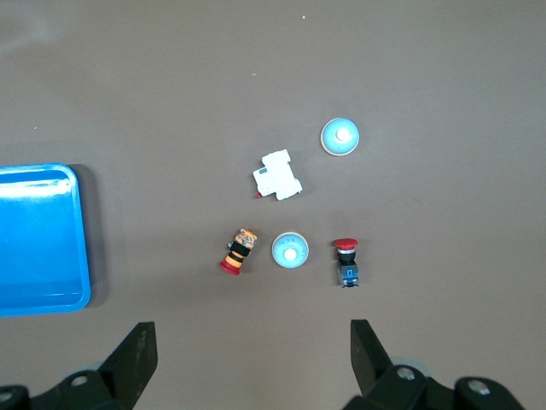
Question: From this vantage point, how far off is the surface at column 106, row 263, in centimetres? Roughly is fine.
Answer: 60 centimetres

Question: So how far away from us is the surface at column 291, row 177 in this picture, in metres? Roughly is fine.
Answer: 0.55 metres

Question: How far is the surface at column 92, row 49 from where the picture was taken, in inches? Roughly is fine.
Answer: 23 inches

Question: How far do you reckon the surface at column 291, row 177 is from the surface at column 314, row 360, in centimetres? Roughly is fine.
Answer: 34 centimetres

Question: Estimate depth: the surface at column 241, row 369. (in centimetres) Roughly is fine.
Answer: 61 centimetres

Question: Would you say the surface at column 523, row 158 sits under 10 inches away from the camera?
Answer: nope

